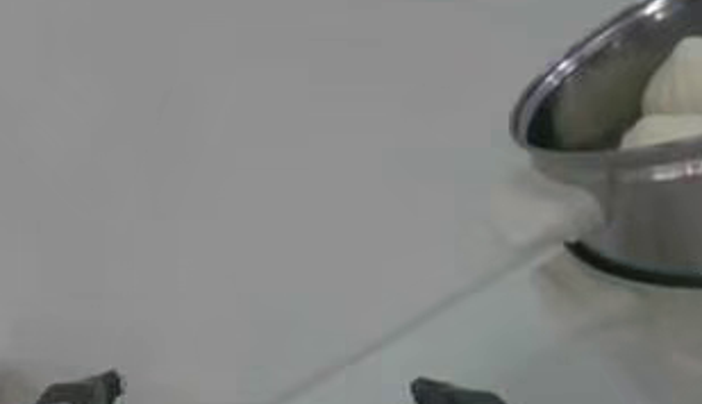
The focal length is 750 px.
Less than 400 mm from the camera: is that where the spot at column 219, row 23 is? Answer yes or no.
No

Which one's further back, the spot at column 201, row 364 or the spot at column 605, row 259?
spot at column 201, row 364

What depth does the camera see the spot at column 435, row 164 at in millimeters? Number only.
741

So how far away from us is the spot at column 137, row 246 in this picture in millimeters? Number only.
719

Compute the depth of the spot at column 371, row 148 in camera coordinates. I need it in millimeters. Number only.
728

How far does the camera sit from the spot at column 144, row 128 in millimeters? Number only.
693

How much is the distance from the spot at column 371, row 148 to the spot at column 137, row 246 in millimeters? Number only.
248

